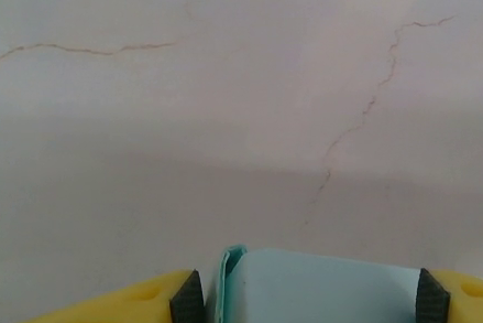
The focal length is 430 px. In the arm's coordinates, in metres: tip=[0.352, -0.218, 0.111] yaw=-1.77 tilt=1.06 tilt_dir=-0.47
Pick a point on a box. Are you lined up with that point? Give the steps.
Box: at (324, 299)
Spot straight below the gripper: (310, 293)
Gap right in the picture ≈ -0.003 m
Gap up in the picture ≈ -0.003 m
Picture right, in the arm's axes = (cos(yaw), sin(yaw)) = (cos(-1.77), sin(-1.77)) = (-0.198, -0.980)
Picture up, in the arm's axes = (-sin(yaw), cos(yaw)) = (0.980, -0.198)
Move = gap right · picture right + gap up · picture up = -0.003 · (-0.198, -0.980) + (-0.003) · (0.980, -0.198) = (-0.002, 0.004) m
Goal = tip + move = (0.352, -0.218) + (-0.002, 0.004) = (0.350, -0.214) m
Distance to move = √((-0.002)² + 0.004²) = 0.004 m
Lined up (within 0.02 m)? 0.004 < 0.02, so yes
